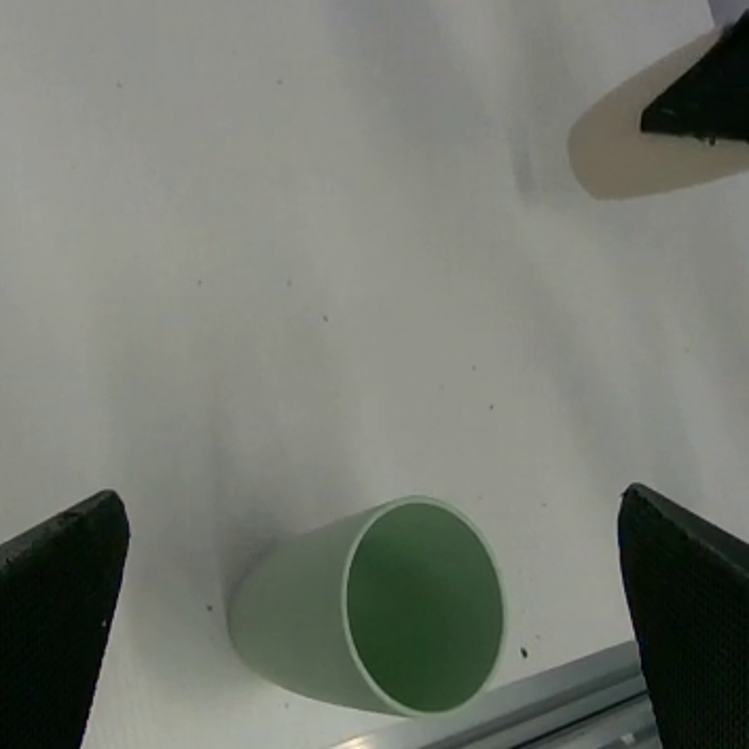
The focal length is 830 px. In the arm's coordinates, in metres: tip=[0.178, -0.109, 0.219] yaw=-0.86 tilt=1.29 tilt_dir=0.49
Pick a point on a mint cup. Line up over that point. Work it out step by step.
Mint cup: at (375, 610)
Going straight down, the gripper lands at: (26, 600)
Offset right in the image: about 0.137 m
Offset up in the image: about 0.001 m
Image right, in the arm's axes = (cos(yaw), sin(yaw)) = (cos(-0.86), sin(-0.86)) = (0.652, -0.758)
Image up, in the arm's axes = (-sin(yaw), cos(yaw)) = (0.758, 0.652)
Move = offset right * image right + offset up * image up = 0.137 * (0.652, -0.758) + 0.001 * (0.758, 0.652) = (0.090, -0.103) m
New position = tip + move = (0.178, -0.109) + (0.090, -0.103) = (0.268, -0.212) m
Length of the move = sqrt(0.090^2 + (-0.103)^2) = 0.137 m
Already lined up (within 0.02 m)? 0.137 >= 0.02, so no
